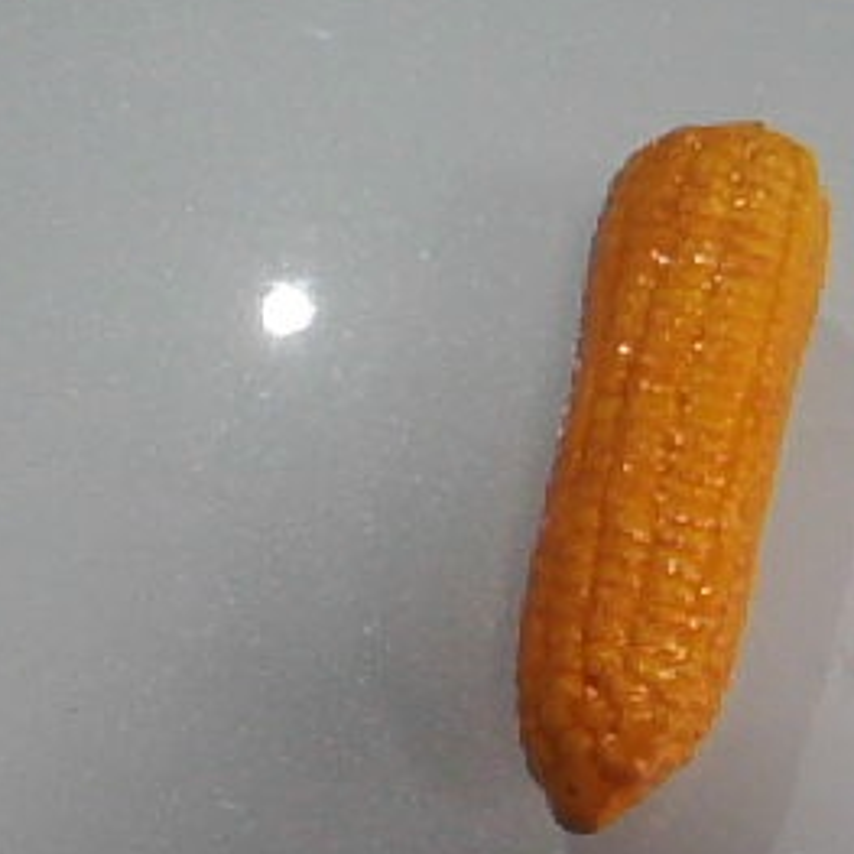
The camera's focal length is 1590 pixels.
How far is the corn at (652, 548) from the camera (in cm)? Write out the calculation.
Actual size: about 13.1 cm
Opposite edges: (599, 825), (735, 124)
Size in the image = sqrt((735 - 599)^2 + (825 - 124)^2) = 714 px
Depth = focal length * actual size / size in the image = 1590 * 13.1 / 714 = 29.2 cm
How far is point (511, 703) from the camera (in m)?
0.31
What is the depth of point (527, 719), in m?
0.28
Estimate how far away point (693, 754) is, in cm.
28.1
